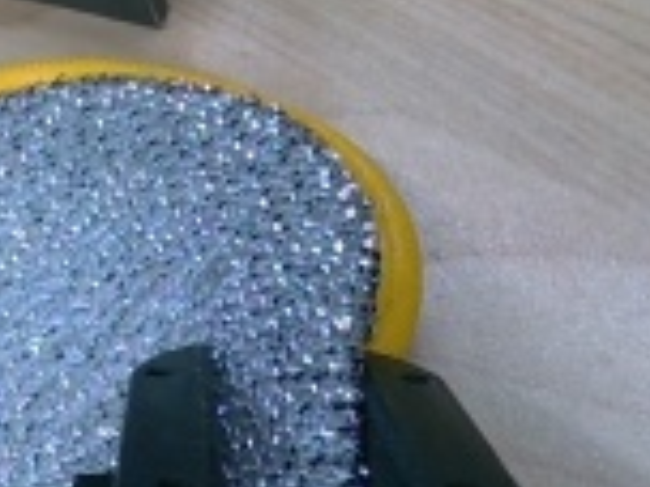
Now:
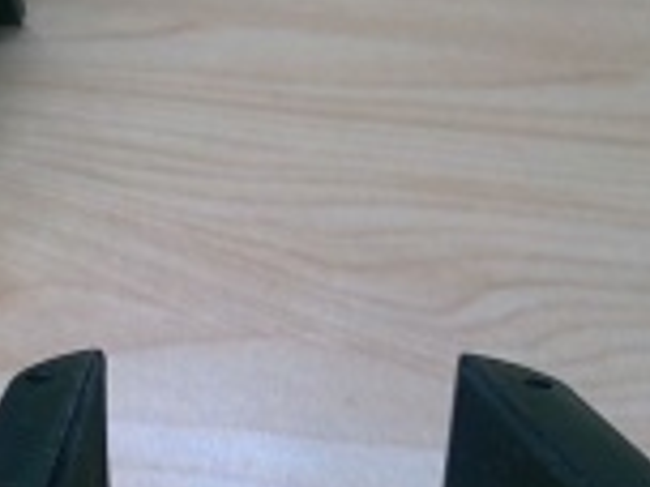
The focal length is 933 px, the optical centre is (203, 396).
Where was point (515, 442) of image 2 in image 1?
on the gripper
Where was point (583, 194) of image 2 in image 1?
out of view
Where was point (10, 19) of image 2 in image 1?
out of view
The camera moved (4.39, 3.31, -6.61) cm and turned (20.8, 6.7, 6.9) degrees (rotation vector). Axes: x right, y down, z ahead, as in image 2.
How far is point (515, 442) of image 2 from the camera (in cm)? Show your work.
Match in image 1: it moves with the camera, so can't triangulate
Depth ≈ 8.9 cm
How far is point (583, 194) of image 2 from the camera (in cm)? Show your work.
Match in image 1: out of view, so can't triangulate
Depth ≈ 19.8 cm
